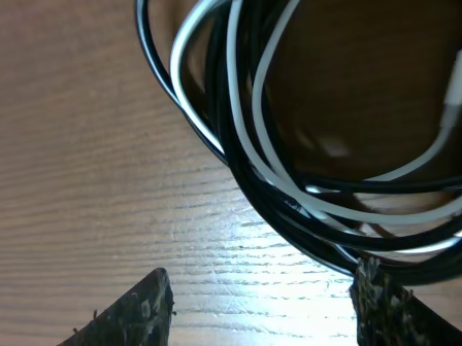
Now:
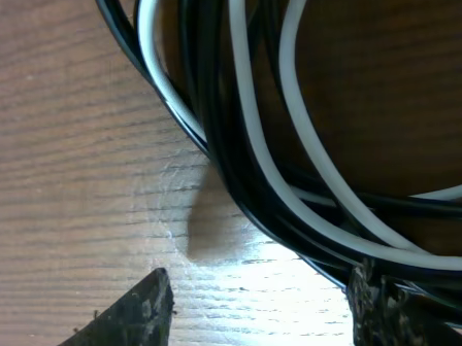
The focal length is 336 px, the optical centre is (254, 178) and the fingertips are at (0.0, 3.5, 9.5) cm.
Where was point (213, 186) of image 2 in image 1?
[219, 167]
